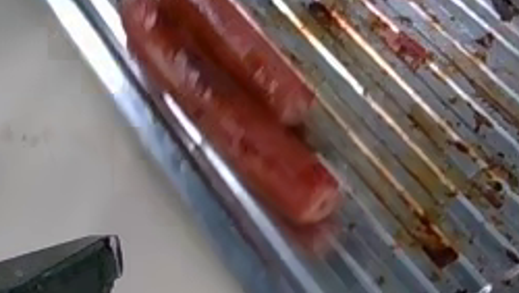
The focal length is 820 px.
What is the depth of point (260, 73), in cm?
26.6
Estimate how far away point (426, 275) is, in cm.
23.8
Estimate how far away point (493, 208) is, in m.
0.253
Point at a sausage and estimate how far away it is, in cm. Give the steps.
Location: (194, 1)
Edge pixels: (202, 45), (239, 9)
Size in pixels = √((239 − 202)² + (45 − 9)²) = 52 px
Real size ≈ 1.8 cm
Depth = focal length × real size / size in pixels = 820 × 1.8 / 52 = 28.4 cm
